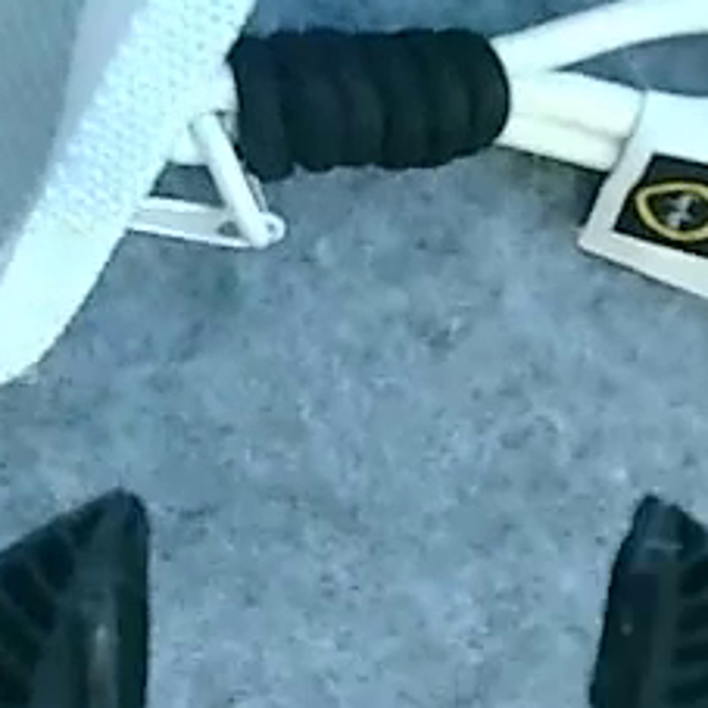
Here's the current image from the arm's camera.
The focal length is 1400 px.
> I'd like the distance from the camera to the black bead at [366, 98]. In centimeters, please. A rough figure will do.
About 17 cm.
